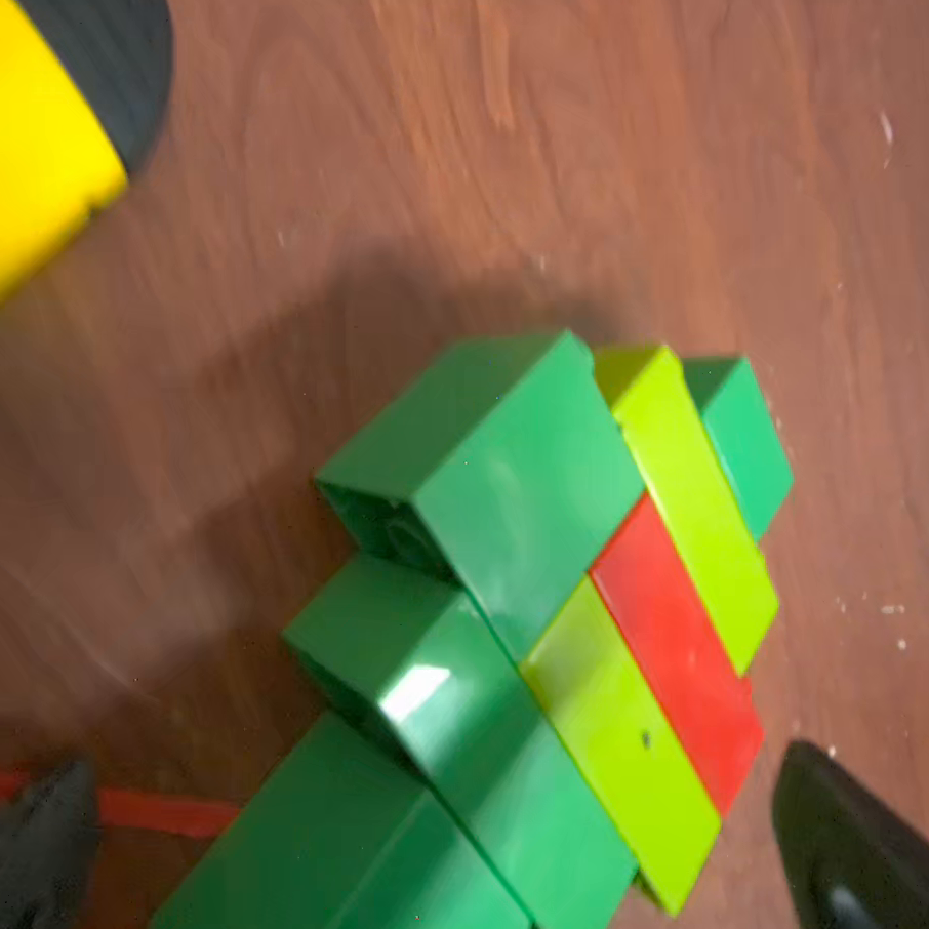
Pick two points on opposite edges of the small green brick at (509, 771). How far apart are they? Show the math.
Real span: about 6.5 cm
Opposite edges: (333, 577), (622, 896)
Apparent span = sqrt((622 - 333)^2 + (896 - 577)^2) = 430 px
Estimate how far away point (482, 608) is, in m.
0.095
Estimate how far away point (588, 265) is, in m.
0.158
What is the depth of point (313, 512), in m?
0.118
